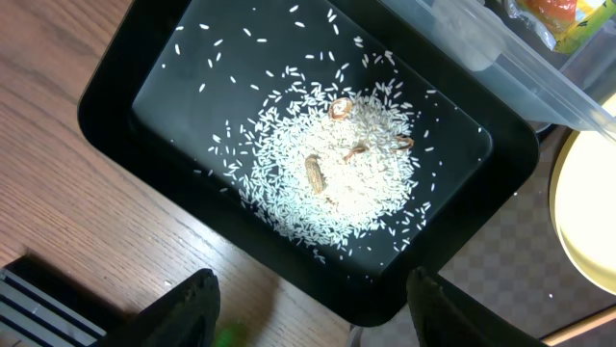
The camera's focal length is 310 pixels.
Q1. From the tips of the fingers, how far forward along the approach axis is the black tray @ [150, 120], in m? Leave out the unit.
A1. 0.170

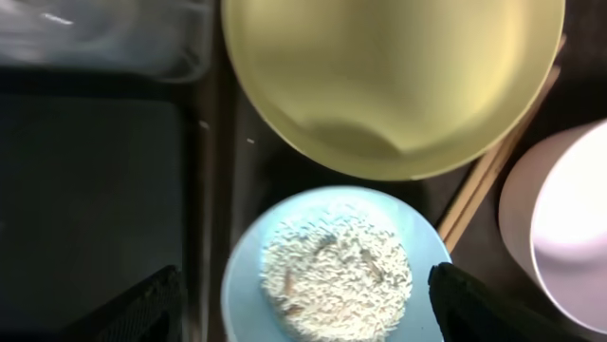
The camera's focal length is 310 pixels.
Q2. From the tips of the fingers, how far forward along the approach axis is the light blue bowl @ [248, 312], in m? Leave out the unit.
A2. 0.055

